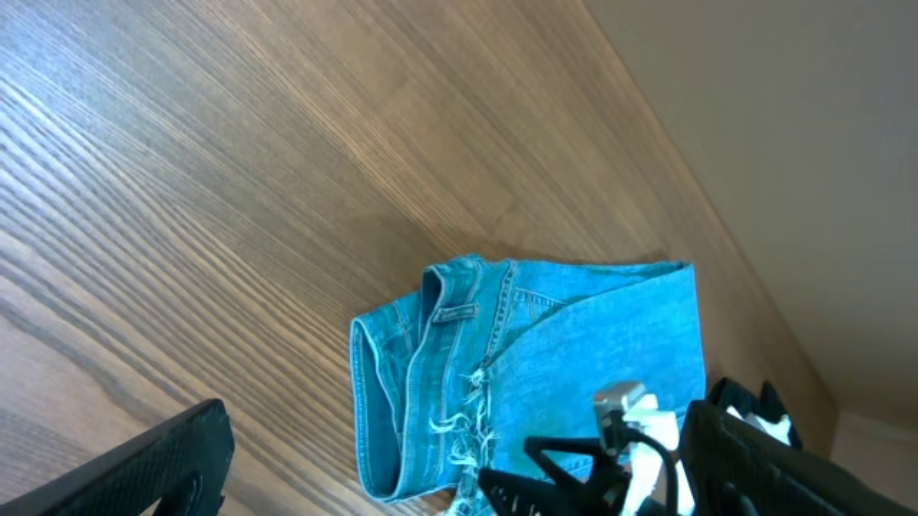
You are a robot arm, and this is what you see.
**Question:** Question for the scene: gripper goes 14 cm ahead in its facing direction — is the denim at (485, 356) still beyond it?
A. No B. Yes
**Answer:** B

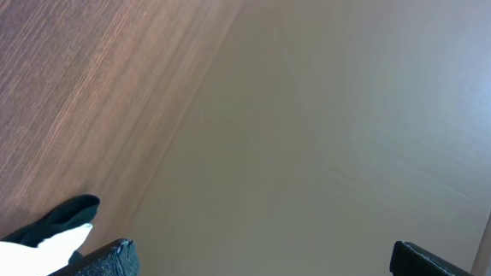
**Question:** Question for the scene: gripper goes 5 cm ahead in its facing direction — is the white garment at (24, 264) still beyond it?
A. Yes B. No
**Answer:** A

